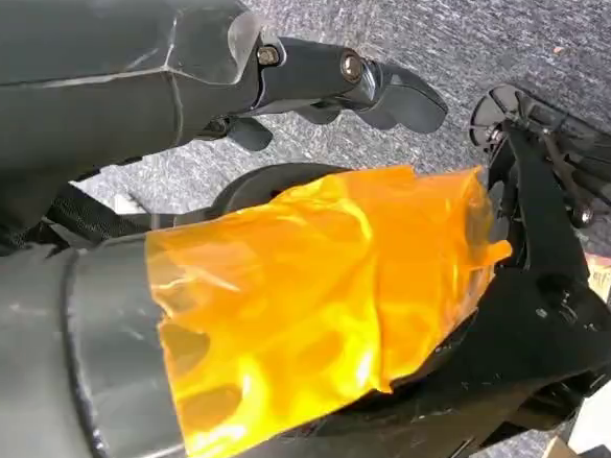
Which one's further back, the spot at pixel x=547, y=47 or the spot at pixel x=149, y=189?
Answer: spot at pixel x=149, y=189
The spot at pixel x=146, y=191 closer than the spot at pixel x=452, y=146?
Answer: No
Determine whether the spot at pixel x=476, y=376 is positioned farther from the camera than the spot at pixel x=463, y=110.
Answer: No
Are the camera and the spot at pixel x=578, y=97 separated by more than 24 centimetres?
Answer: Yes
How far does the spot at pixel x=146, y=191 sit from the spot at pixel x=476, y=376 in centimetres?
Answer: 127.4
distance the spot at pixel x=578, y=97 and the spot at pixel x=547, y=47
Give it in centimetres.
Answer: 7.3
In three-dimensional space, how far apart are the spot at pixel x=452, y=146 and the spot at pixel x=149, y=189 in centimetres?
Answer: 94.0
